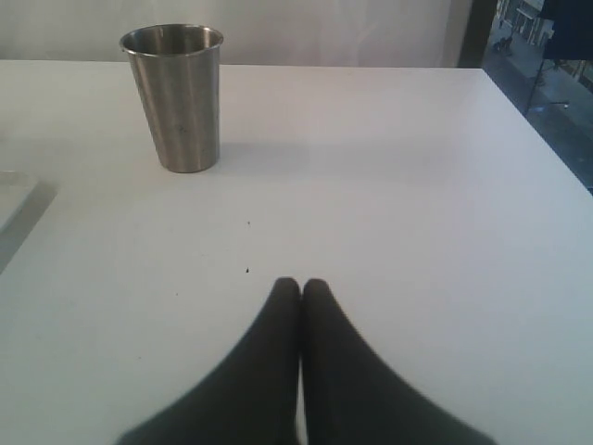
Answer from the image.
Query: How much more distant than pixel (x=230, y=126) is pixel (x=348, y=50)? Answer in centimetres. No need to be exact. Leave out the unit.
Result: 22
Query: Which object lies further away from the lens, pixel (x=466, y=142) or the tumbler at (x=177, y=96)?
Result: pixel (x=466, y=142)
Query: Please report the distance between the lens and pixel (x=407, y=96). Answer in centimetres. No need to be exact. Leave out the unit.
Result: 62
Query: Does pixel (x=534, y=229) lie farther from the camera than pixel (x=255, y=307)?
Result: yes
